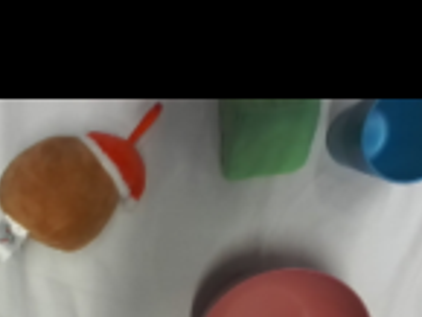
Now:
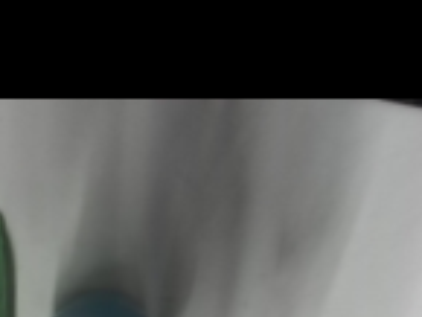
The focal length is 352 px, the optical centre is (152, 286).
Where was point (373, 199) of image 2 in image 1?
out of view
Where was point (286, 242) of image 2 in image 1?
out of view
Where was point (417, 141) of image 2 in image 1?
out of view
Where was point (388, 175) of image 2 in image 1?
out of view
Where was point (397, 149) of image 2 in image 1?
out of view
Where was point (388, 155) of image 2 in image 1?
out of view
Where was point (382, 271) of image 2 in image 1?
out of view
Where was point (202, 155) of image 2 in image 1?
out of view
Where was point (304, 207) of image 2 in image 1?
out of view
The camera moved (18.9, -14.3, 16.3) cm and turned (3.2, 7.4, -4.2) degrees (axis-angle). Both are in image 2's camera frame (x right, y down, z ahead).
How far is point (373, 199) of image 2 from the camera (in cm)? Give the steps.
In image 1: out of view, so can't triangulate
Estimated depth ≈ 21.0 cm
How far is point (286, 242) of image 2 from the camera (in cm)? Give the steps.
In image 1: out of view, so can't triangulate
Estimated depth ≈ 21.2 cm
